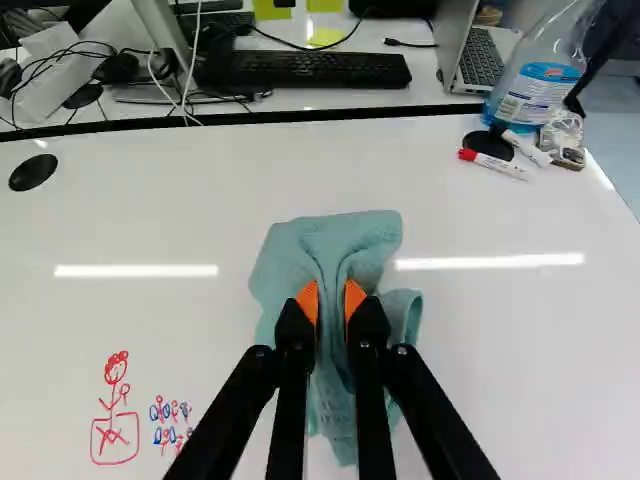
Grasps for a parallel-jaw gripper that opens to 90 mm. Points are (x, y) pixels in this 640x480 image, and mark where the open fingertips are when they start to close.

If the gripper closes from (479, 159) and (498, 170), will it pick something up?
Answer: No

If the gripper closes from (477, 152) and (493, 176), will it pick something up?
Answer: Yes

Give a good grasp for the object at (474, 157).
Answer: [[482, 174], [495, 155]]

